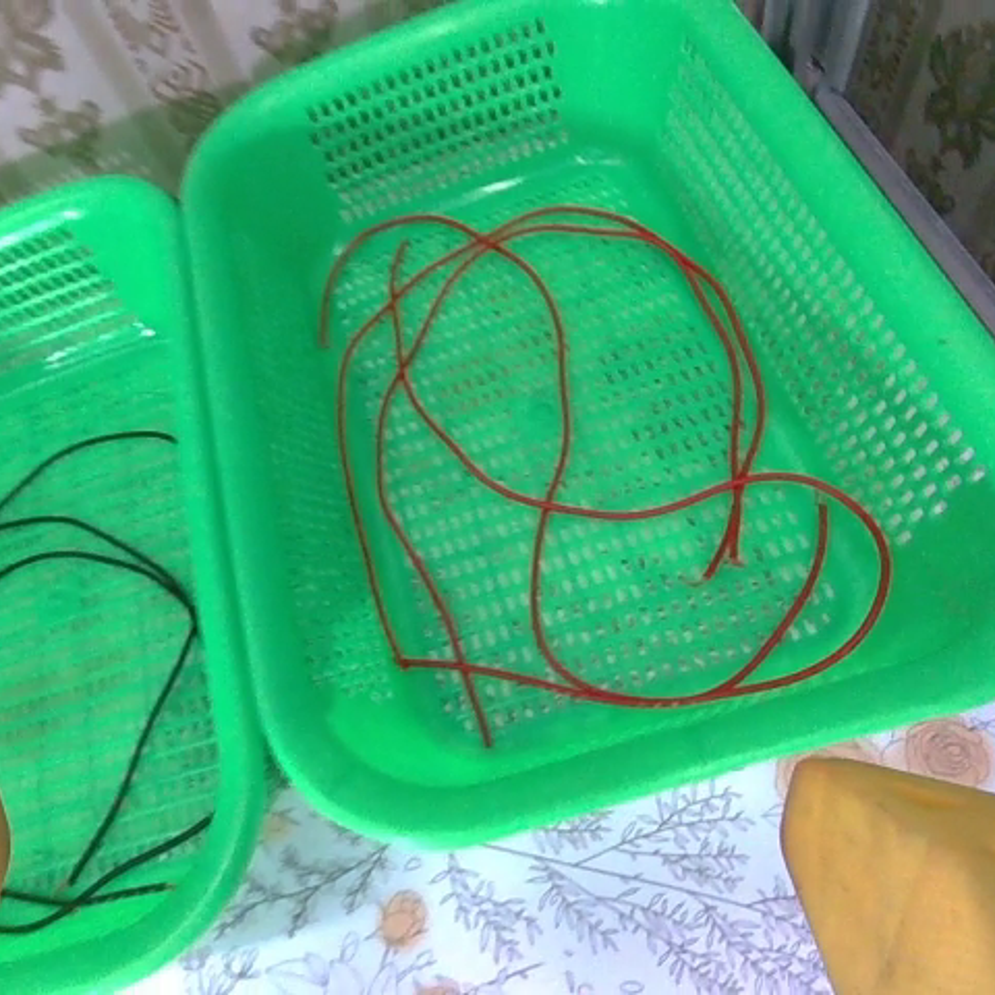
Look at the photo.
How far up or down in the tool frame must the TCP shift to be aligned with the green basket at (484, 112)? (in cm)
It's 7.6 cm up.
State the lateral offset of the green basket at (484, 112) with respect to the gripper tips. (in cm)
Looks like 5.6 cm to the right.
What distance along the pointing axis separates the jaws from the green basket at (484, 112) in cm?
Close to 41.6 cm.
